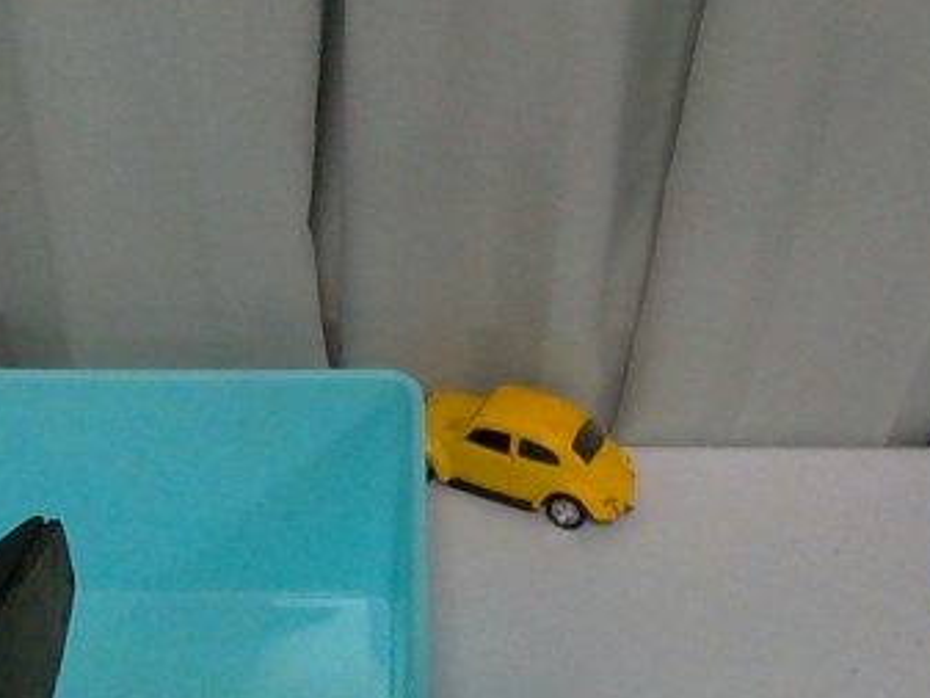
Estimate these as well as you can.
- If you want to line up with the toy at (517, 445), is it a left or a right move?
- right
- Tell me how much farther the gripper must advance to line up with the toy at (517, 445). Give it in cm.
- 28.6 cm
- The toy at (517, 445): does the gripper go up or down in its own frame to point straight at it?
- down
